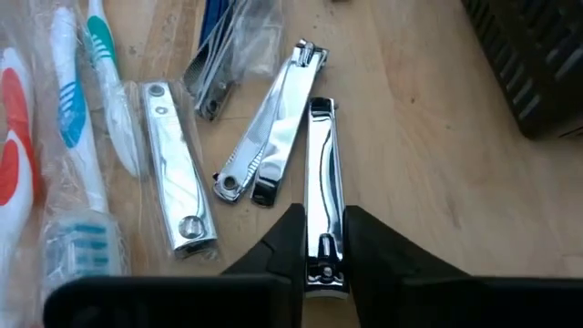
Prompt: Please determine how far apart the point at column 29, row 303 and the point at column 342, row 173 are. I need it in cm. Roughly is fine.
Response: 10cm

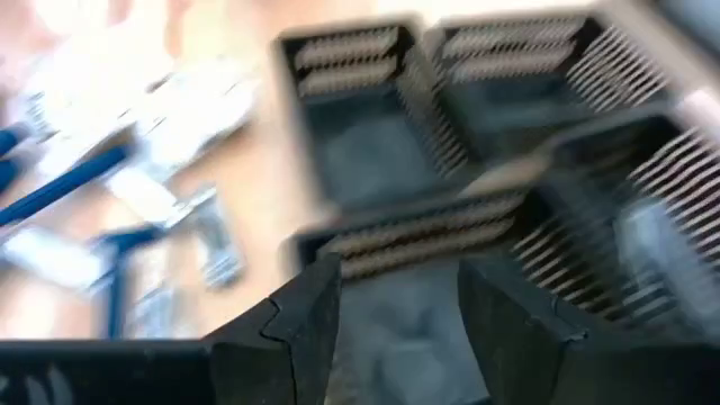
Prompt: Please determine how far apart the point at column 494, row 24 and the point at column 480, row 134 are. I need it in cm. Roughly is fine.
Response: 13cm

